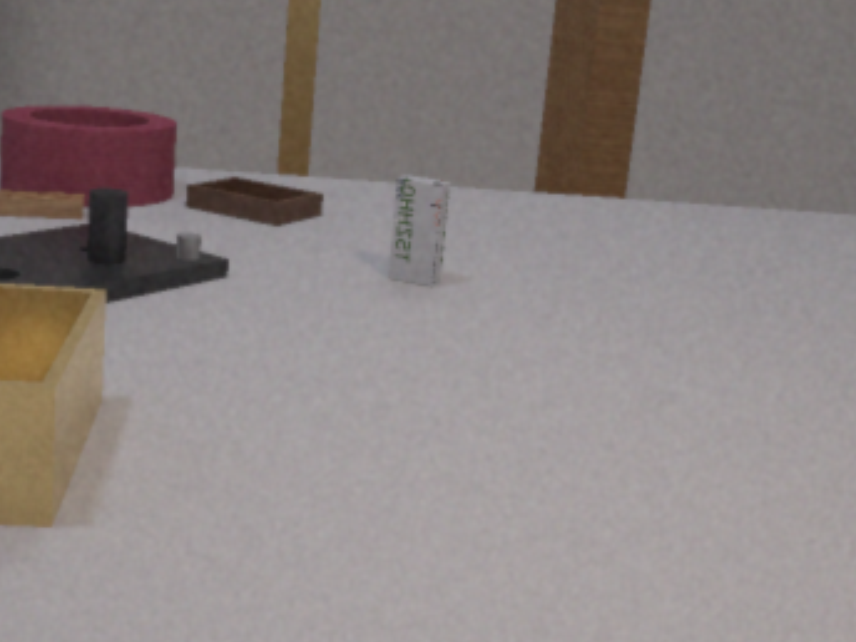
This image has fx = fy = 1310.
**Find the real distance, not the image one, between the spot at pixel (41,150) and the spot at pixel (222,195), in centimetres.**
11.3

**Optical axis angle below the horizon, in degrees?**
16

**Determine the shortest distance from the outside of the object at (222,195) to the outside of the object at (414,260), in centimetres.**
12.2

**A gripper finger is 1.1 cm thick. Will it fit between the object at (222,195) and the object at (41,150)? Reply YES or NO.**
YES

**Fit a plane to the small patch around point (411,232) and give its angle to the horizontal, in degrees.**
90

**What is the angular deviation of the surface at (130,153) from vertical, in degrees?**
0

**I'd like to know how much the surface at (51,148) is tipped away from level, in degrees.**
90

